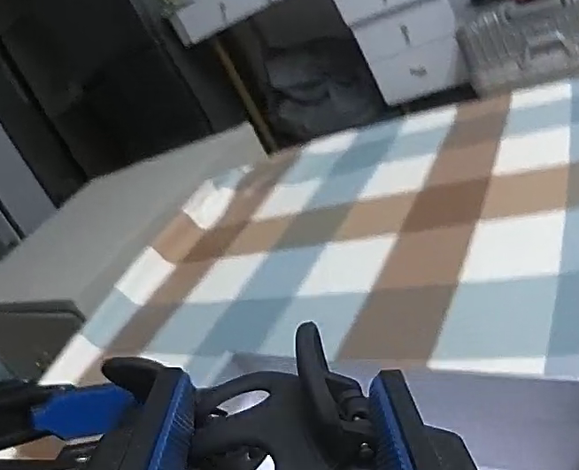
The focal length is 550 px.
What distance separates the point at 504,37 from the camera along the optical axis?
1.258m

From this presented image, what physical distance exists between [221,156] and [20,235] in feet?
9.526

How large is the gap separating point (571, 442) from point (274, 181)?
0.492 meters

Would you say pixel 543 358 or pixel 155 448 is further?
pixel 543 358

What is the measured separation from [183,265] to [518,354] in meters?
0.374

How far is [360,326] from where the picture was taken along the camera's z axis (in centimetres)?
33.0

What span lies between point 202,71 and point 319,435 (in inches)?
82.41

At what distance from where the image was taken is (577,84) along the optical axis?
463mm

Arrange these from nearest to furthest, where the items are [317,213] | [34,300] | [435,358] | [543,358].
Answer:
1. [543,358]
2. [435,358]
3. [317,213]
4. [34,300]

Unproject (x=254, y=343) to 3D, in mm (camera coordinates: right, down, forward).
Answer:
(-24, 75, 371)

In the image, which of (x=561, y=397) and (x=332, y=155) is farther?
(x=332, y=155)

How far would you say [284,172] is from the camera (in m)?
0.631

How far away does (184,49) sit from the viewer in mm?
2003

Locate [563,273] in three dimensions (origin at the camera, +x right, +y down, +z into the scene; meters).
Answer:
(0.153, 0.021, 0.277)

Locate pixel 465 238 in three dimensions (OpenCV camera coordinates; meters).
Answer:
(0.117, 0.002, 0.352)

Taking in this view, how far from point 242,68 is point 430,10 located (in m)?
0.851

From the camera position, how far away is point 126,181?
2.659ft

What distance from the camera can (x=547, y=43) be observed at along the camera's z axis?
1.210 meters

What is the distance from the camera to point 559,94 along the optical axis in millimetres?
464

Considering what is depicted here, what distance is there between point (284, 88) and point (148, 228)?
1.530m

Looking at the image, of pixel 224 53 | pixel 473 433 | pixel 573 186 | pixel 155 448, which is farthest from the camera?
pixel 224 53

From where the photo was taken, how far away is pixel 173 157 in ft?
2.565

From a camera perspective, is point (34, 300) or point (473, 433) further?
point (34, 300)
